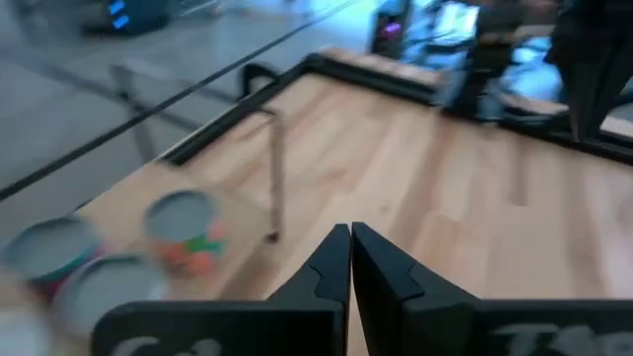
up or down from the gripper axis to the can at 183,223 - Down.
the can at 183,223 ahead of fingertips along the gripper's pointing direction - 158 mm.
